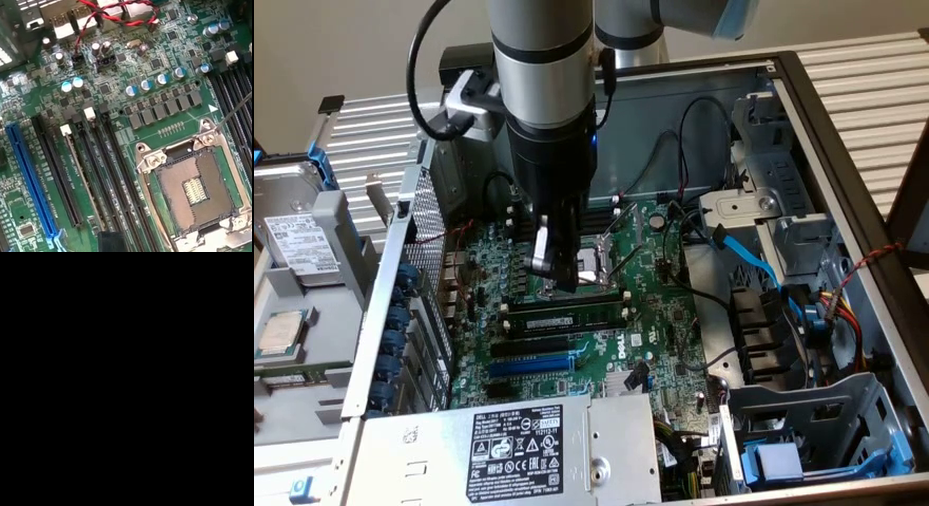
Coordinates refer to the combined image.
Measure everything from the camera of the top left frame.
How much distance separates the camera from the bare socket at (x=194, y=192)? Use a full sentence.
The distance between the lens and the bare socket at (x=194, y=192) is 22.0 cm.
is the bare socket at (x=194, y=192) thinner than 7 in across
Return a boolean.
true
